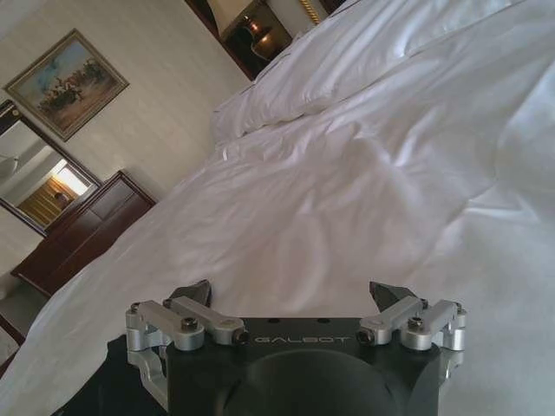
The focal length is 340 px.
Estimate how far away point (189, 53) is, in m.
3.272
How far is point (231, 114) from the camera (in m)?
1.190
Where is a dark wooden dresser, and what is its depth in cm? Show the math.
Location: (88, 231)
Edges: (28, 282), (137, 185)
Size in the image = sqrt((137 - 28)**2 + (282 - 185)**2) = 146 px
Physical size ~ 113.0 cm
Depth = focal length * physical size / size in the image = 340 * 113.0 / 146 = 263.2 cm
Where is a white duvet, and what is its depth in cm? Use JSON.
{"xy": [408, 175], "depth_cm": 29.7}
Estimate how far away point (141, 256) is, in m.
0.828
